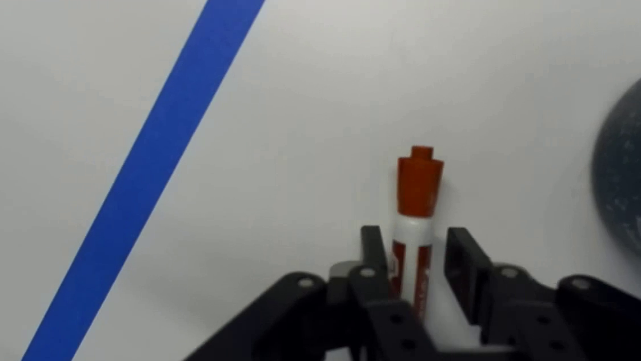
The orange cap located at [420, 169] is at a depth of 160 millimetres.
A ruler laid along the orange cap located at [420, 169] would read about 28 millimetres.
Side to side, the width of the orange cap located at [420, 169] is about 16 millimetres.
